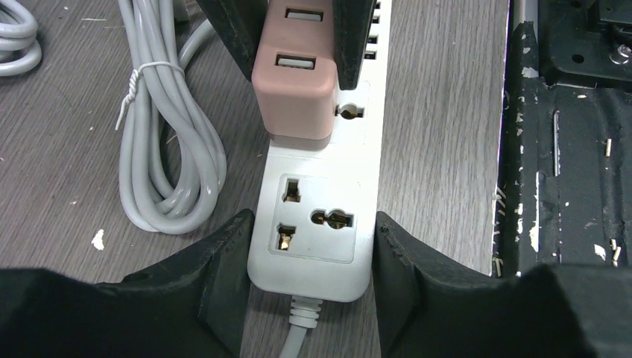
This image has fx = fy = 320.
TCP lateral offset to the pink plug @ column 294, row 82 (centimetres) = 0.4 to the left
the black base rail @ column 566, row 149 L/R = right
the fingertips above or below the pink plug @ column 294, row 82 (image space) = below
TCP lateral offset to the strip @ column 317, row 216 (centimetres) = 0.3 to the right
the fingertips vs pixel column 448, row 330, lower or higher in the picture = higher
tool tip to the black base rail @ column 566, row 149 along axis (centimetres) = 3.7
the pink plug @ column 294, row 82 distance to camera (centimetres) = 9.7
